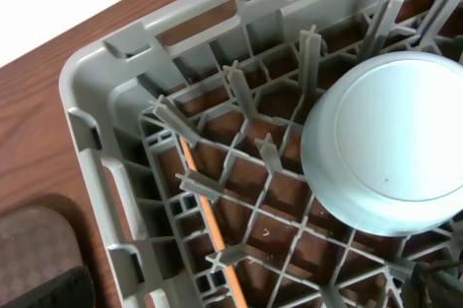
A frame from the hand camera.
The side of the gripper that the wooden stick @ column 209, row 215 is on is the left.
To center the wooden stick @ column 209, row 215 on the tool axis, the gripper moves 2.9 cm to the left and 6.6 cm down.
